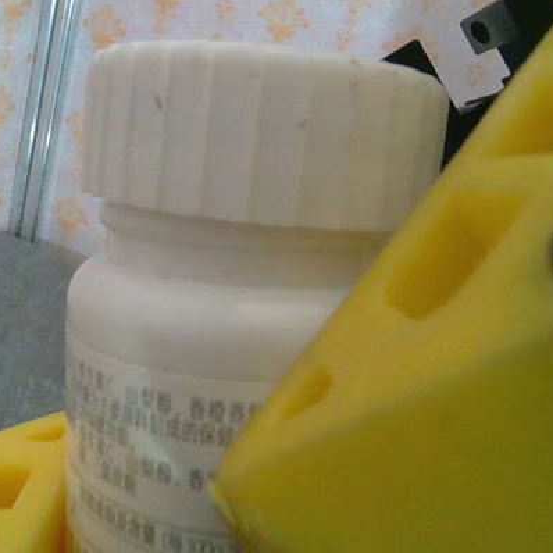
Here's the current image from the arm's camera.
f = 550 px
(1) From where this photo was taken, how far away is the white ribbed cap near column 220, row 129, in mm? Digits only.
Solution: 49
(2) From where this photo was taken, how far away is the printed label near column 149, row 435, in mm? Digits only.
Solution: 53
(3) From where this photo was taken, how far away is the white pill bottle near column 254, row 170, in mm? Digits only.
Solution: 50
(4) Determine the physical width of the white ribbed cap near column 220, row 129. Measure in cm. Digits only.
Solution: 1.6
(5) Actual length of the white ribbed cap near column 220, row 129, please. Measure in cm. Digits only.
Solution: 3.9
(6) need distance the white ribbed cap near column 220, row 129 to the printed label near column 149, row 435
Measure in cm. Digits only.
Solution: 3.0
